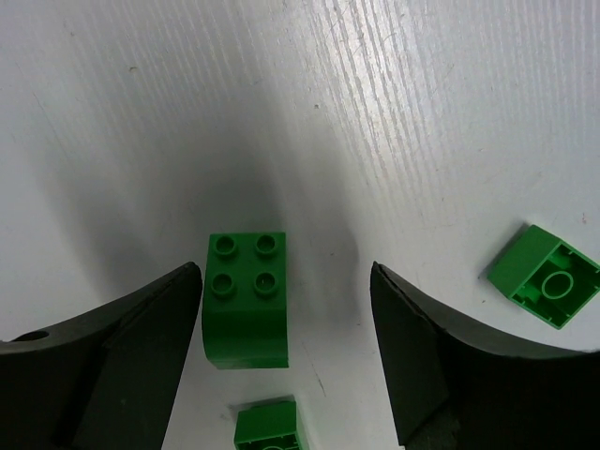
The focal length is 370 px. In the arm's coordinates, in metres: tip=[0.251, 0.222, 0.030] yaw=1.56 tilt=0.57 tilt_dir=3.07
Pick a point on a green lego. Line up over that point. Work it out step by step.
Green lego: pixel (542, 274)
Going straight down, the gripper lands at: (284, 271)
Gap right in the picture ≈ 0.108 m
Gap up in the picture ≈ -0.002 m
Picture right, in the arm's axes = (cos(yaw), sin(yaw)) = (cos(1.56), sin(1.56)) = (0.011, 1.000)
Picture up, in the arm's axes = (-sin(yaw), cos(yaw)) = (-1.000, 0.011)
Move = gap right × picture right + gap up × picture up = 0.108 × (0.011, 1.000) + (-0.002) × (-1.000, 0.011) = (0.003, 0.108) m
New position = tip + move = (0.251, 0.222) + (0.003, 0.108) = (0.254, 0.330) m
Distance to move = √(0.003² + 0.108²) = 0.108 m
Already lined up (within 0.02 m)? 0.108 ≥ 0.02, so no
